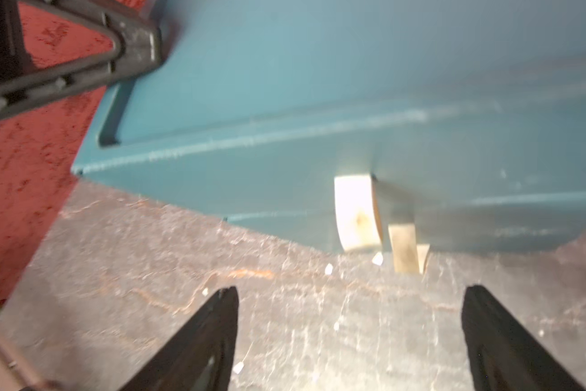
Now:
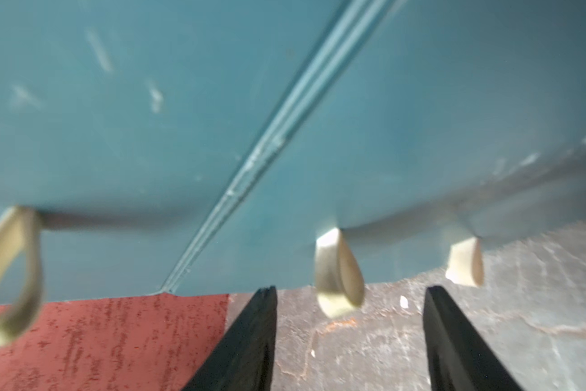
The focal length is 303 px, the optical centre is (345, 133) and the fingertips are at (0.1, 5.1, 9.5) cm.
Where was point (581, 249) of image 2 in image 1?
[466, 266]
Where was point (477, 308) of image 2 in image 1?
[390, 284]
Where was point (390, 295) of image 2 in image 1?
[316, 261]
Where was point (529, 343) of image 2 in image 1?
[418, 311]
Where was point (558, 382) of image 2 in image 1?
[429, 332]
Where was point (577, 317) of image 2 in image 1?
[451, 300]
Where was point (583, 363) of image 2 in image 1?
[446, 325]
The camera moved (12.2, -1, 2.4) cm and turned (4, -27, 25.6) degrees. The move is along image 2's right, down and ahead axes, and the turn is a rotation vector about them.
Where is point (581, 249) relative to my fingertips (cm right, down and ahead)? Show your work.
Same point in image 1: (466, 266)
Lens distortion: small
Without the rotation = (466, 266) rotated by (-4, 27, -25.6) degrees = (788, 220)
Parallax in x = 788 - 581 = 207 px
Pixels from centre = 788 - 345 = 443 px
Depth = (focal length × move right - pixels from centre × move ahead) / parallax = (303 × 12.2 - 443 × 2.4) / 207 = (3696.6 - 1063.2) / 207 = 2633.4 / 207 = 12.7 cm
Right of the camera ≈ 9.9 cm
Down from the camera ≈ 4.5 cm
Offset = (right, down, depth) - fingertips = (9.9, 4.5, 12.7) - (0.1, 5.1, 9.5) = (9.8, -0.6, 3.2) cm
Between the fingers? no
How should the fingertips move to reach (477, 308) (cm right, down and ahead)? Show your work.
Same point in image 1: (390, 284)
Lens distortion: small
Without the rotation = (390, 284) rotated by (-4, 27, -25.6) degrees = (659, 275)
Parallax in x = 659 - 477 = 182 px
Pixels from centre = 659 - 345 = 314 px
Depth = (focal length × move right - pixels from centre × move ahead) / parallax = (303 × 12.2 - 314 × 2.4) / 182 = (3696.6 - 753.6) / 182 = 2943 / 182 = 16.2 cm
Right of the camera ≈ 7.1 cm
Down from the camera ≈ 8.7 cm
Offset = (right, down, depth) - fingertips = (7.1, 8.7, 16.2) - (0.1, 5.1, 9.5) = (7.0, 3.6, 6.7) cm
Between the fingers? no
